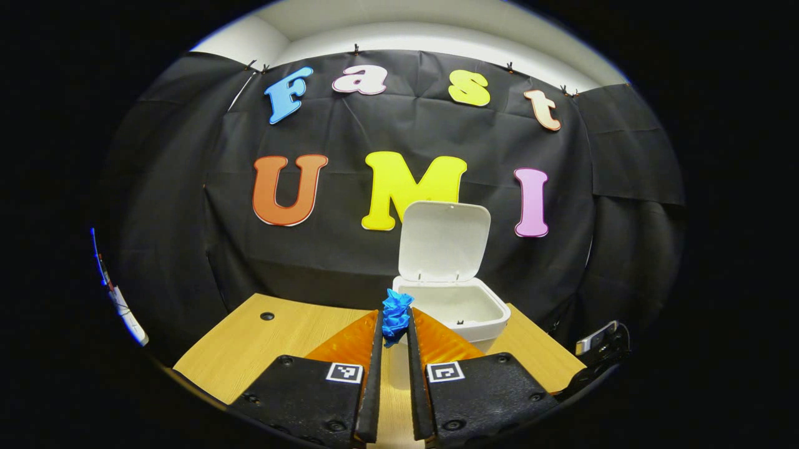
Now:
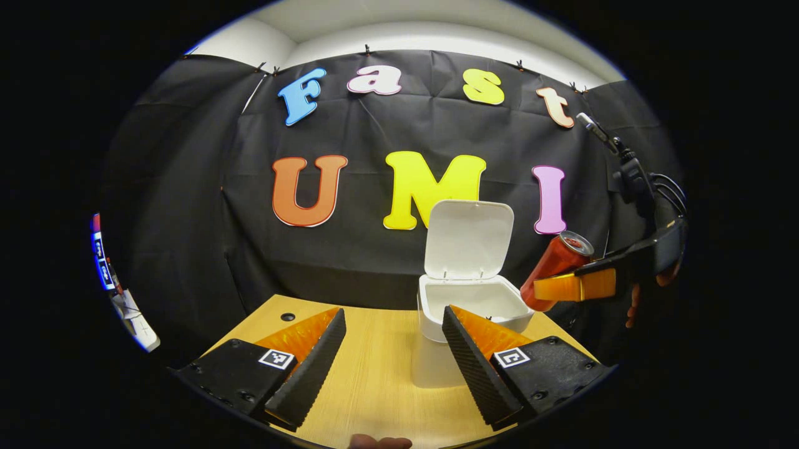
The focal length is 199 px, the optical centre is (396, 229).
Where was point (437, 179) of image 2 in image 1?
[416, 180]
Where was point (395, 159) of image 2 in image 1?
[375, 160]
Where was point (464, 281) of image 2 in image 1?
[439, 283]
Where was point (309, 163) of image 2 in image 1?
[290, 161]
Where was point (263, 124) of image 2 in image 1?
[248, 122]
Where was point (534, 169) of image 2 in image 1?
[516, 172]
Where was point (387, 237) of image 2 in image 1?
[365, 238]
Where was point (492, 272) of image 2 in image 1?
[468, 275]
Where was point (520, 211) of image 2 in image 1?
[500, 213]
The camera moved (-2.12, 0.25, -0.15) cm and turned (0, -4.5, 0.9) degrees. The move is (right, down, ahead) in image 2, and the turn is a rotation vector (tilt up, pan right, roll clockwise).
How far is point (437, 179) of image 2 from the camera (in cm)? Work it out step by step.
In image 1: (416, 180)
Lens distortion: too large to triangulate
Depth ≈ 63.1 cm
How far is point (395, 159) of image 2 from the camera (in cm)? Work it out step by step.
In image 1: (375, 160)
Lens distortion: too large to triangulate
Depth ≈ 61.6 cm
